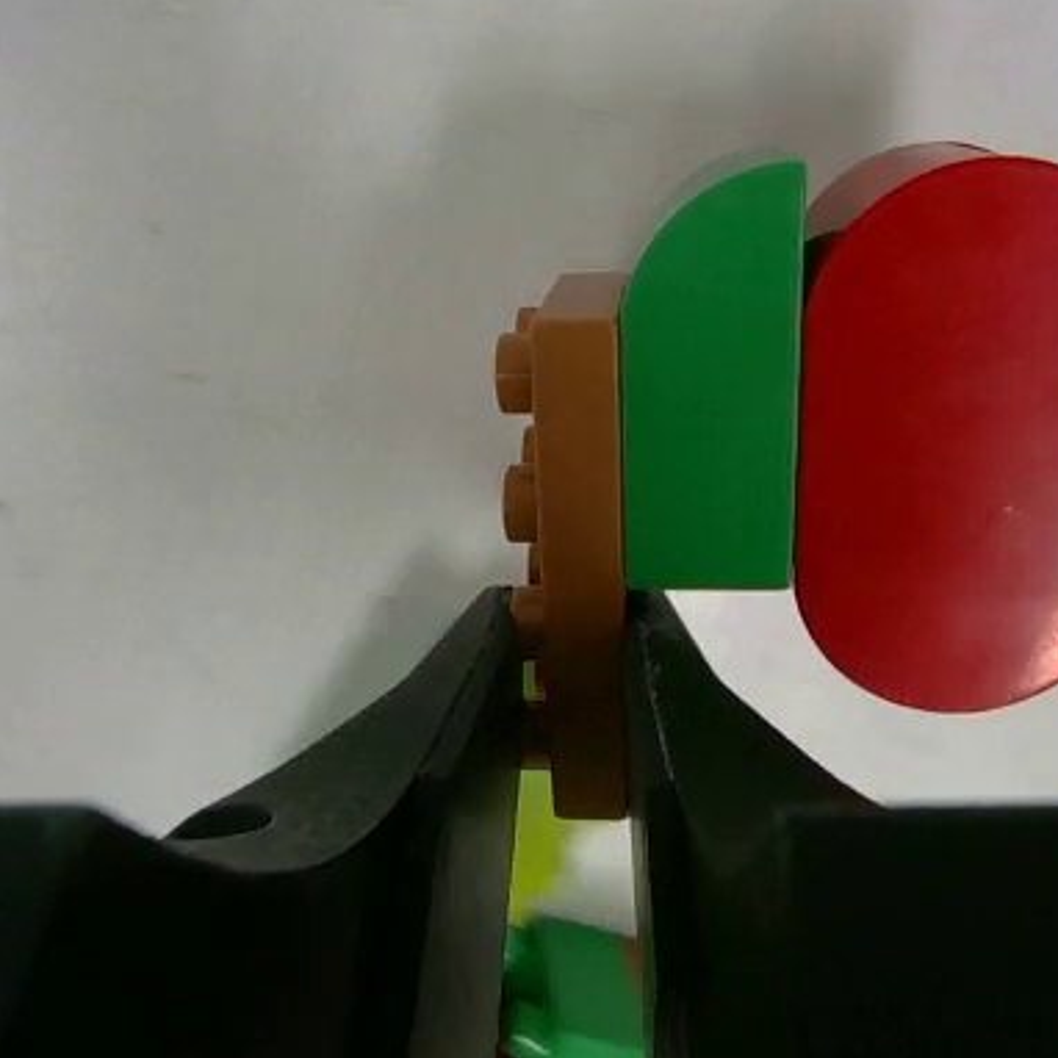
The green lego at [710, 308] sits 11.5 centimeters from the camera.
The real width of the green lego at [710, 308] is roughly 1.9 centimeters.
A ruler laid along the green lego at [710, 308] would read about 4.5 centimeters.
